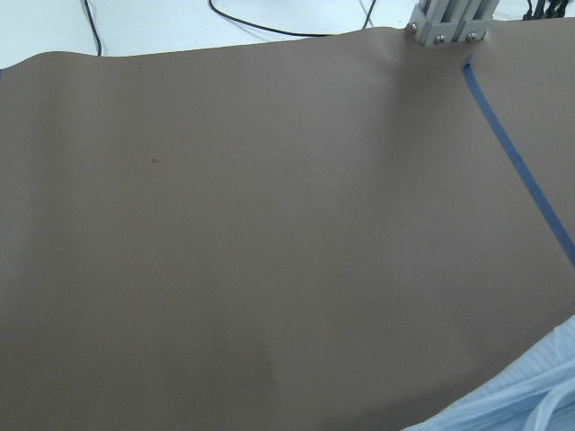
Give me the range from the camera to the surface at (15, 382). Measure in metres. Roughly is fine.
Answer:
0.23
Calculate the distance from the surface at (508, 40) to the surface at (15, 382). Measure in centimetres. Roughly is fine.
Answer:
48
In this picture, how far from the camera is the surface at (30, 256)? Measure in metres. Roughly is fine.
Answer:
0.27
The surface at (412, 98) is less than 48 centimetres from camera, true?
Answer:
yes
